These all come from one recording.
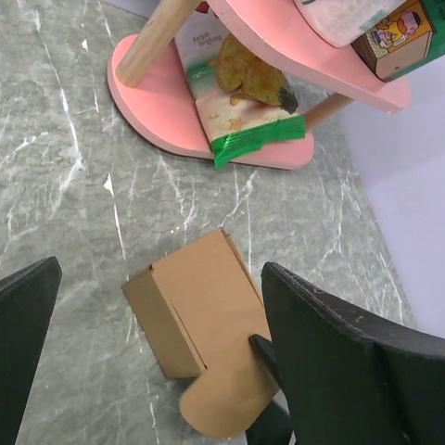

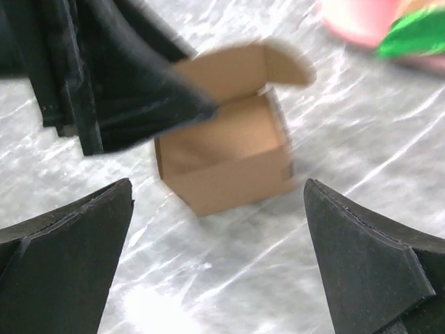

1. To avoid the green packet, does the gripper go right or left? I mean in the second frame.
Left.
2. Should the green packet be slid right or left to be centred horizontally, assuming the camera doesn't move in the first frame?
Left.
